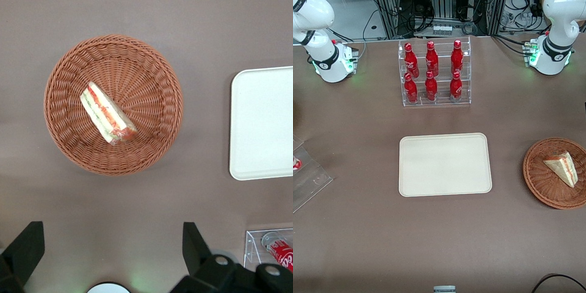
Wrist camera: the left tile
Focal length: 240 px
The direct distance between the sandwich at pixel x=107, y=113 and the basket at pixel x=67, y=73 works out to 0.136 meters.
The basket at pixel x=67, y=73 sits 0.494 meters from the camera.
From where the picture was taken, the tray at pixel x=280, y=122 is about 0.584 meters away.
distance from the point at x=6, y=123 to the tray at pixel x=280, y=122 is roughly 0.654 meters
The distance from the camera to the sandwich at pixel x=107, y=113 is 0.455 meters.
A string stretched from the point at x=198, y=97 to the point at x=135, y=191 would measure 0.277 meters.
The segment joining the point at x=244, y=193 and the point at x=154, y=40 has a length of 0.442 meters.
The camera's distance to the point at x=135, y=191 comes out to 0.608 meters.
